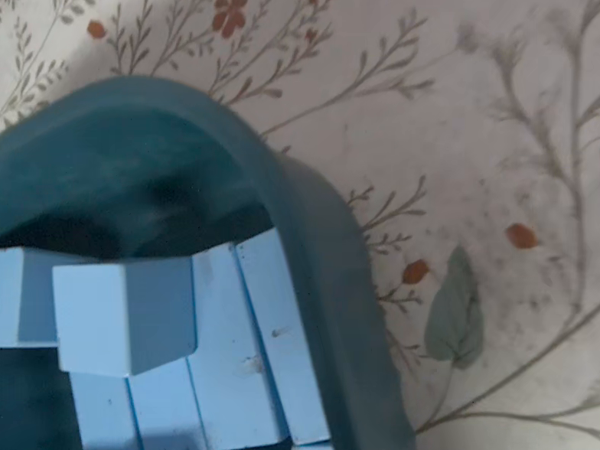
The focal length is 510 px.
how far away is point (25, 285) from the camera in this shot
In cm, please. Roughly 16.6 cm.
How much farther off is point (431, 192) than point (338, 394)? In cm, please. 5.8 cm more distance.
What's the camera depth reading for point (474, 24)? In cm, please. It's roughly 14.3 cm from the lens.
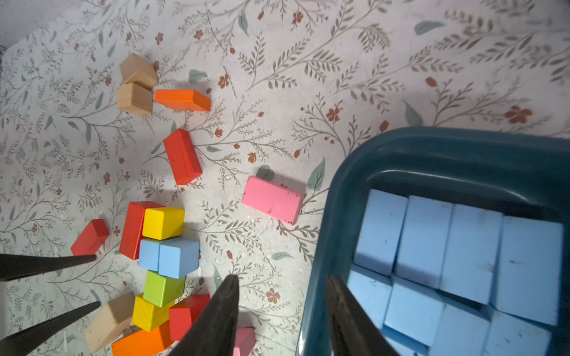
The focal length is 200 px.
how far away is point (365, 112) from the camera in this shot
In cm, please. Roughly 19.0 cm.
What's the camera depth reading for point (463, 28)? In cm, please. It's roughly 16.9 cm from the lens.
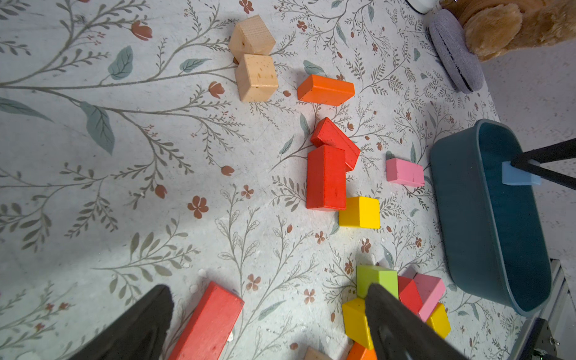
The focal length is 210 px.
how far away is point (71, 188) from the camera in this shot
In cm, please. Roughly 13.6 cm.
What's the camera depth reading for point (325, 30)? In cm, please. It's roughly 29.5 cm from the lens.
